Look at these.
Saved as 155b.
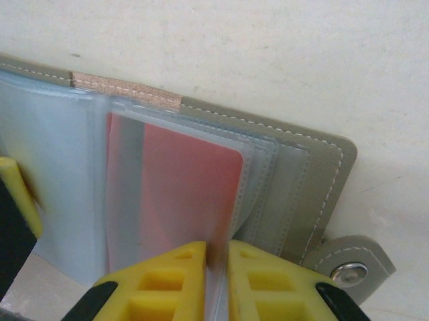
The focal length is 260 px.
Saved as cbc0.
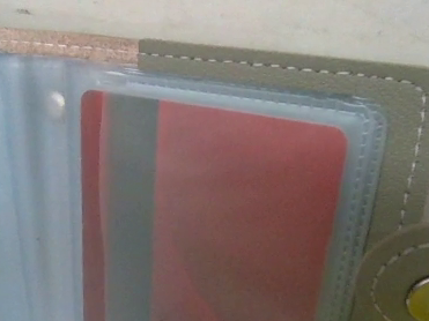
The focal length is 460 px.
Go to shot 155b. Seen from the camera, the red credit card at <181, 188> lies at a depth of 0.098 m.
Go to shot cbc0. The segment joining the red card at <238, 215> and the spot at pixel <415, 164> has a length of 0.034 m.
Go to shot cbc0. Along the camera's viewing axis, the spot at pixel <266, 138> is 0.084 m out.
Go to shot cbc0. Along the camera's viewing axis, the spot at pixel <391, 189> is 0.079 m out.
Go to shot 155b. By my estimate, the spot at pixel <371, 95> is 0.077 m from the camera.
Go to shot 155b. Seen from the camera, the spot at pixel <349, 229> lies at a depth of 0.089 m.
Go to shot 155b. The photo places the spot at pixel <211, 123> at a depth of 0.090 m.
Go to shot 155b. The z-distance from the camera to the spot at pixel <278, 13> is 0.078 m.
